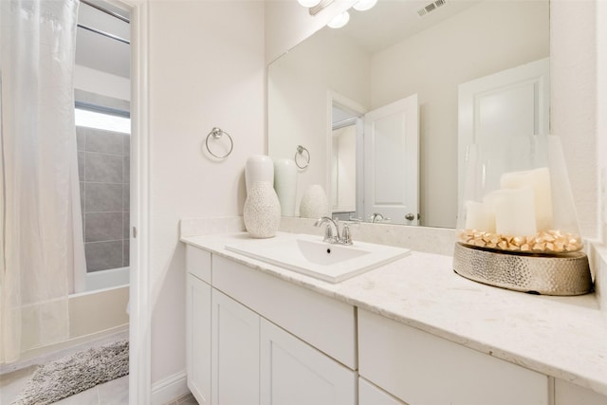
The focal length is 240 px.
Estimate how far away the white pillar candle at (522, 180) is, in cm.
55.8
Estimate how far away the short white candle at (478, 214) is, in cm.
62.2
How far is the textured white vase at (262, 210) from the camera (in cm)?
129.1
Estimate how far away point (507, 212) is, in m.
0.56
